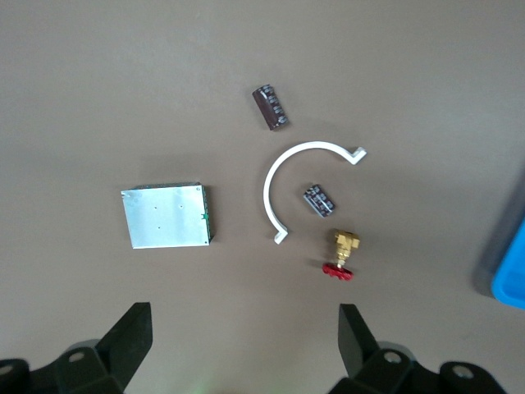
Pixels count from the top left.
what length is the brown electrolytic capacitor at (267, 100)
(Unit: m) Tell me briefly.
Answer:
around 0.061 meters
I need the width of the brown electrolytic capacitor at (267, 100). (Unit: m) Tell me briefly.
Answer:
It measures about 0.030 meters.
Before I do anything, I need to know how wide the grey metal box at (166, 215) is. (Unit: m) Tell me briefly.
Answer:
It's about 0.133 meters across.
